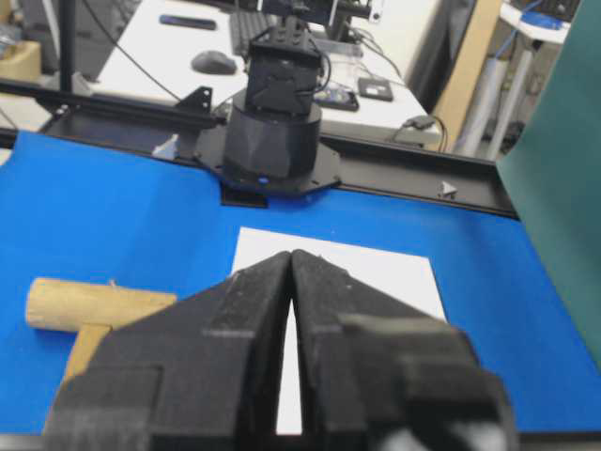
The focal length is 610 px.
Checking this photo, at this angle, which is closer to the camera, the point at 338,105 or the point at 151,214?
the point at 151,214

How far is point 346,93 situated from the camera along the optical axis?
48.51 inches

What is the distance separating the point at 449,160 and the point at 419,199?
0.465ft

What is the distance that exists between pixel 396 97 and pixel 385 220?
0.577 m

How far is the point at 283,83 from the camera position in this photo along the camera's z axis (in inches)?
28.24

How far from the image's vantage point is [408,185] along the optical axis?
0.901 meters

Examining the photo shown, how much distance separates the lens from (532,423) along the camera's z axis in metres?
0.533

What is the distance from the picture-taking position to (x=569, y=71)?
752mm

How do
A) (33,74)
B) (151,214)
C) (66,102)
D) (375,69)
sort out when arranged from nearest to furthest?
(151,214) < (66,102) < (375,69) < (33,74)

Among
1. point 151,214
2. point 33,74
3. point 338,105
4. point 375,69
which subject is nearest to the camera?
point 151,214

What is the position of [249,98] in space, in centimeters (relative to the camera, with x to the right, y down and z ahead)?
(-5.7, -16.3, 73.3)

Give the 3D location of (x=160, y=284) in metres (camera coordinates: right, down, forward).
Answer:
(-0.136, 0.050, 0.610)

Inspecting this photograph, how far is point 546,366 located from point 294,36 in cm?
44.6

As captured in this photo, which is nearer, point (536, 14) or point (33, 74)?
point (536, 14)

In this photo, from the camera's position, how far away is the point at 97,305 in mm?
519

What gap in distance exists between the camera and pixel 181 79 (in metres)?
1.167

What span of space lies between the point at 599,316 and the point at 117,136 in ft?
2.181

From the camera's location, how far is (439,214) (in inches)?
33.31

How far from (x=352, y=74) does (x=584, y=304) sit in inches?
33.26

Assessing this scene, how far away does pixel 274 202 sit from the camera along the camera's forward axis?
795 millimetres

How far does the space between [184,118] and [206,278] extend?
1.322ft

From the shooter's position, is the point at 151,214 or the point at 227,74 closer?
the point at 151,214

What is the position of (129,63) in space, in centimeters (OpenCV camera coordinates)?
(-32.7, -33.4, 119.3)
